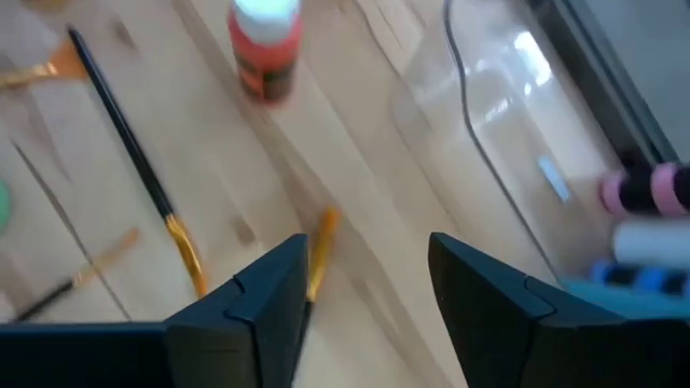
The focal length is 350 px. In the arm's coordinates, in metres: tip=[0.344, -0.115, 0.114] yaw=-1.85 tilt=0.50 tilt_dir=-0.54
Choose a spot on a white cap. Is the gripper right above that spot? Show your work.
White cap: at (266, 16)
Going straight down, the gripper lands at: (332, 242)
Gap right in the picture ~ -0.038 m
Gap up in the picture ~ 0.090 m
Picture right, in the arm's axes = (cos(yaw), sin(yaw)) = (cos(-1.85), sin(-1.85)) = (-0.276, -0.961)
Picture up, in the arm's axes = (-sin(yaw), cos(yaw)) = (0.961, -0.276)
Move = gap right * picture right + gap up * picture up = -0.038 * (-0.276, -0.961) + 0.090 * (0.961, -0.276) = (0.097, 0.012) m
Target = tip + move = (0.344, -0.115) + (0.097, 0.012) = (0.441, -0.103) m
Distance to move = sqrt(0.097**2 + 0.012**2) = 0.098 m
Lined up (within 0.02 m)? 0.098 >= 0.02, so no
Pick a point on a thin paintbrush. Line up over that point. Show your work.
Thin paintbrush: at (174, 222)
Going straight down, the gripper lands at: (332, 242)
Gap right in the picture ~ -0.097 m
Gap up in the picture ~ 0.013 m
Picture right, in the arm's axes = (cos(yaw), sin(yaw)) = (cos(-1.85), sin(-1.85)) = (-0.276, -0.961)
Picture up, in the arm's axes = (-sin(yaw), cos(yaw)) = (0.961, -0.276)
Move = gap right * picture right + gap up * picture up = -0.097 * (-0.276, -0.961) + 0.013 * (0.961, -0.276) = (0.039, 0.090) m
Target = tip + move = (0.344, -0.115) + (0.039, 0.090) = (0.383, -0.025) m
Distance to move = sqrt(0.039**2 + 0.090**2) = 0.098 m
Lined up already (within 0.02 m)? 0.098 >= 0.02, so no
